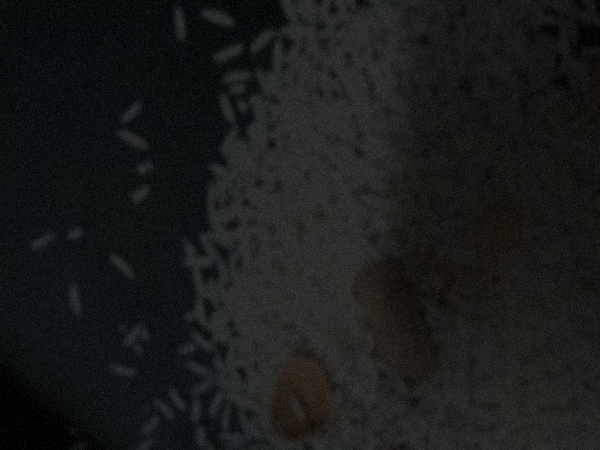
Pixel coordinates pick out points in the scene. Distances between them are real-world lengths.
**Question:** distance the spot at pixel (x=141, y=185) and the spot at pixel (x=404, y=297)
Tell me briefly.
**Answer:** ~6.1 cm

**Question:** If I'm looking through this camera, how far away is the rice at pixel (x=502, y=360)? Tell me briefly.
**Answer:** Approximately 18.8 cm.

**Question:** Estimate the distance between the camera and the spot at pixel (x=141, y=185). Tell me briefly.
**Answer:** 19.4 cm, roughly.

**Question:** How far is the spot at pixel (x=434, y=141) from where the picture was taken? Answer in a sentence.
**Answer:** The camera is 18.7 cm from the spot at pixel (x=434, y=141).

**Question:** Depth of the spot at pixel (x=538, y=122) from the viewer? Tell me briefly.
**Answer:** About 18.6 cm.

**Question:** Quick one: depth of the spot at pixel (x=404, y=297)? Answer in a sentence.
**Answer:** The camera is 18.8 cm from the spot at pixel (x=404, y=297).

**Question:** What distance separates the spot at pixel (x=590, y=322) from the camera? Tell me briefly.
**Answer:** Around 18.5 cm.

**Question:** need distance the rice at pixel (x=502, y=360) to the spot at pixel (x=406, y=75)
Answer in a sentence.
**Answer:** They're about 6.3 cm apart.

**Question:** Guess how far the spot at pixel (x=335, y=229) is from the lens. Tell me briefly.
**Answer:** Maybe 18.9 cm.

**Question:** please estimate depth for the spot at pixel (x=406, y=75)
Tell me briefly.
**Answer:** About 18.7 cm from the camera.

